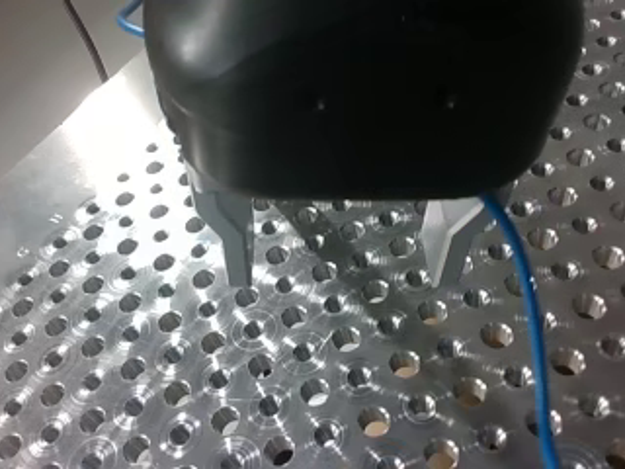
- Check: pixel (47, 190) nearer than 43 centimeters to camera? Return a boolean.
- True
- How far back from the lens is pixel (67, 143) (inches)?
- It's 11.3 inches away.
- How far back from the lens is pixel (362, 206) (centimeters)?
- Approximately 22.2 centimeters.
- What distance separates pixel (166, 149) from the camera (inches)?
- That's 10.6 inches.
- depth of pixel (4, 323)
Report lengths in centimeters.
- Pixel (4, 323) sits about 22.2 centimeters away.
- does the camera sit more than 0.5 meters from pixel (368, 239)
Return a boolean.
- False
